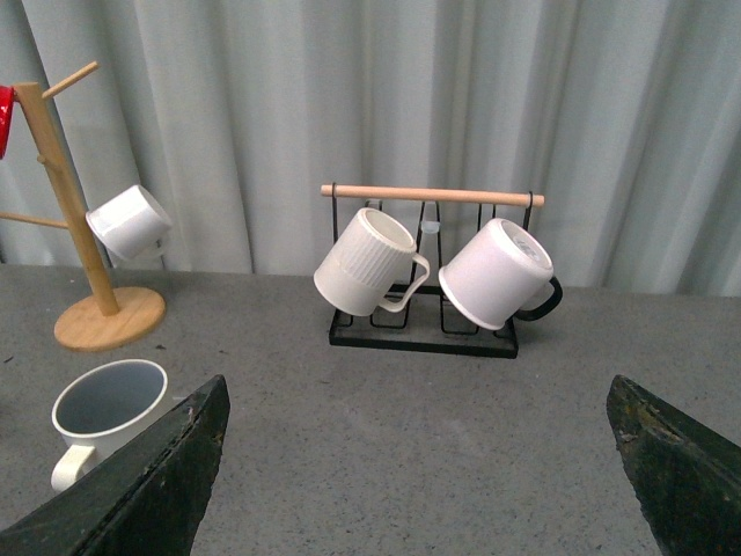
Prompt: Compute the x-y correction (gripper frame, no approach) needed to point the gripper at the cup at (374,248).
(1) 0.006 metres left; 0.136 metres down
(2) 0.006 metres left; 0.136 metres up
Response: (1) 0.006 metres left; 0.136 metres down

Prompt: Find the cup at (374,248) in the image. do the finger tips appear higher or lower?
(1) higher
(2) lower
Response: (2) lower

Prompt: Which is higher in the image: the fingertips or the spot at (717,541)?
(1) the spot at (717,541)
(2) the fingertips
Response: (2) the fingertips

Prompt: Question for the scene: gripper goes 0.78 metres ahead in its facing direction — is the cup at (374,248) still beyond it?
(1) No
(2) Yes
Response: (1) No

